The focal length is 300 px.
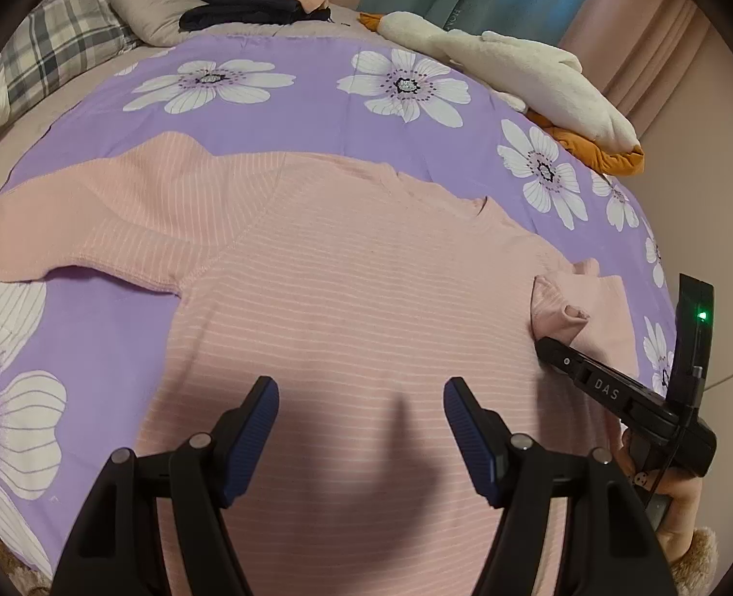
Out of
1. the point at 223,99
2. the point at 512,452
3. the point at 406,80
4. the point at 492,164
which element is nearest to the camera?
the point at 512,452

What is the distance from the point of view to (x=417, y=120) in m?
0.38

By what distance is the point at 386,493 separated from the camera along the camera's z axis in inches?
4.91

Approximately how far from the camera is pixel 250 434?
76mm

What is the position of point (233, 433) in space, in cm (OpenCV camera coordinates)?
(-3.7, 3.7, 7.0)

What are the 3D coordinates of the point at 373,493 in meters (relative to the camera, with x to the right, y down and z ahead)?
(0.003, 0.095, 0.123)

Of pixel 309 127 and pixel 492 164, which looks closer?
pixel 309 127

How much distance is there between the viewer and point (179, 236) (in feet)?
0.53

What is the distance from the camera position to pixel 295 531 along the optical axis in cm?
10.1

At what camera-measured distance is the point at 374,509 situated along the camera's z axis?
0.389 feet

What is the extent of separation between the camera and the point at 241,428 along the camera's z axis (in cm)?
7.2

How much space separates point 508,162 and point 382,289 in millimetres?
377

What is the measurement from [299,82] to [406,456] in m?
0.49

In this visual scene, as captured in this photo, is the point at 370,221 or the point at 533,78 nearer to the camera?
the point at 370,221

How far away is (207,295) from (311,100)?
331mm

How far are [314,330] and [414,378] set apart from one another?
63 mm

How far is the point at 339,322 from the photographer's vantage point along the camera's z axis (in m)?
0.17

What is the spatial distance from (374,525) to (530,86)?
0.77 metres

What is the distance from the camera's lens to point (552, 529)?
0.13 meters

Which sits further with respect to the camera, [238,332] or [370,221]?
[370,221]

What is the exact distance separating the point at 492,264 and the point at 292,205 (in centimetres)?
17.7

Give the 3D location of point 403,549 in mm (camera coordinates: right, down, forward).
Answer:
(19, 126, 109)

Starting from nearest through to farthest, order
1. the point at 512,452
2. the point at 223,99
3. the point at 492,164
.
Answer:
the point at 512,452 < the point at 223,99 < the point at 492,164
